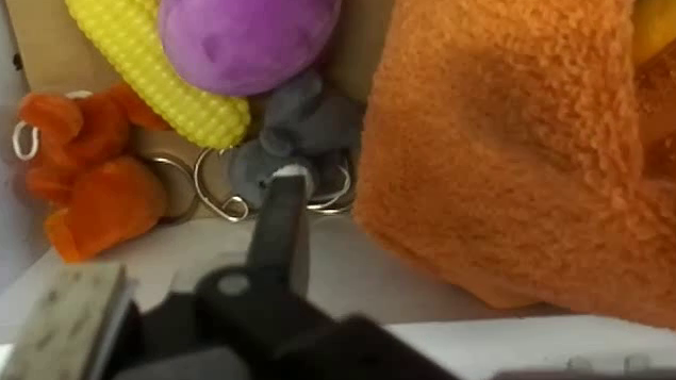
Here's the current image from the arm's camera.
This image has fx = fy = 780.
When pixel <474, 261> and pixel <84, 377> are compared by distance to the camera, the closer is pixel <84, 377>.
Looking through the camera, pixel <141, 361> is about 11.2cm away.
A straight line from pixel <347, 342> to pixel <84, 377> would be 3.0cm long.
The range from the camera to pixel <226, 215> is 36.9cm.
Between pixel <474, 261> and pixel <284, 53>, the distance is 11.6cm.
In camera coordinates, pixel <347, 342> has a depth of 9.3cm.
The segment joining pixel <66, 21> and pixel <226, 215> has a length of 11.0cm.
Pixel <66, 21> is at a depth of 33.7cm.
